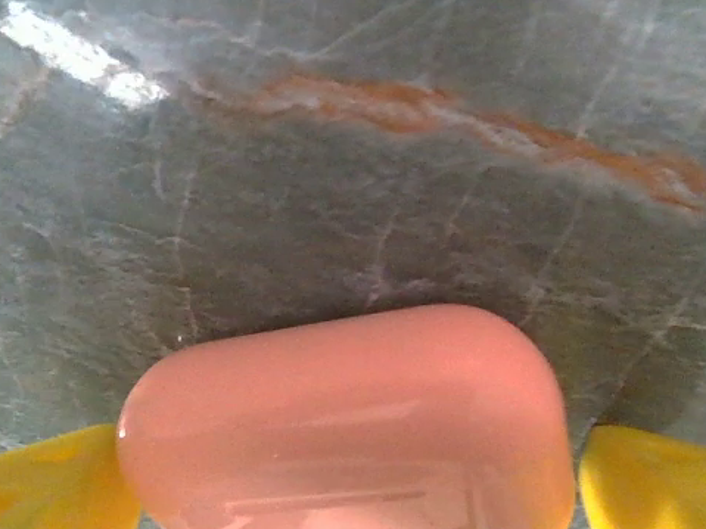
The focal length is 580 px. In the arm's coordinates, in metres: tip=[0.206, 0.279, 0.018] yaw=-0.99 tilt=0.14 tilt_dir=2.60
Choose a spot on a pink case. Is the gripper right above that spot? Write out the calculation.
Pink case: at (348, 425)
Spot straight below the gripper: (363, 450)
Error right in the picture ≈ 0.000 m
Error up in the picture ≈ 0.024 m
Picture right, in the arm's axes = (cos(yaw), sin(yaw)) = (cos(-0.99), sin(-0.99)) = (0.549, -0.836)
Picture up, in the arm's axes = (-sin(yaw), cos(yaw)) = (0.836, 0.549)
Move = error right × picture right + error up × picture up = 0.000 × (0.549, -0.836) + 0.024 × (0.836, 0.549) = (0.020, 0.013) m
Goal = tip + move = (0.206, 0.279) + (0.020, 0.013) = (0.226, 0.292) m
Length of the move = √(0.020² + 0.013²) = 0.024 m
Lined up (within 0.02 m)? 0.024 ≥ 0.02, so no
